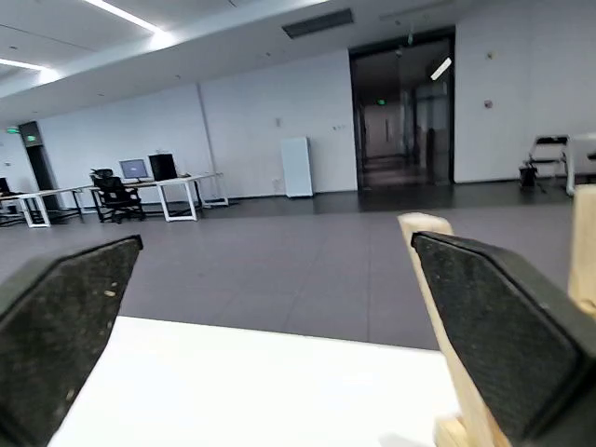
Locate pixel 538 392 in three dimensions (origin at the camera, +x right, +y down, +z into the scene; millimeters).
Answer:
(46, 30, 52)

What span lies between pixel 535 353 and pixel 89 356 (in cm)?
10.1

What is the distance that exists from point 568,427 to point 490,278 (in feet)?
0.094

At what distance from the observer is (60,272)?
0.064 metres

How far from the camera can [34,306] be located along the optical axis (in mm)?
56

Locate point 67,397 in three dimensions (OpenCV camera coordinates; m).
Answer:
(-0.052, 0.038, 0.065)

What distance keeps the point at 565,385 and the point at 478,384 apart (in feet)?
0.081

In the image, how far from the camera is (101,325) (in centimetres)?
7.8

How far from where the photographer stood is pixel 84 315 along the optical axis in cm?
7.1

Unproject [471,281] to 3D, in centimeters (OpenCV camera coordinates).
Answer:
(4.4, 1.2, 6.9)

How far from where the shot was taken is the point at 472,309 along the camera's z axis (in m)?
0.069

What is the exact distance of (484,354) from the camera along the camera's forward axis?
0.218ft

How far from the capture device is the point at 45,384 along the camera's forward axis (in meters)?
0.057

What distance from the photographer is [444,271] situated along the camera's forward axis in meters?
0.080

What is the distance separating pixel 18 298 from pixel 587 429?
102mm

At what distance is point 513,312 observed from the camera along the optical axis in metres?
0.059
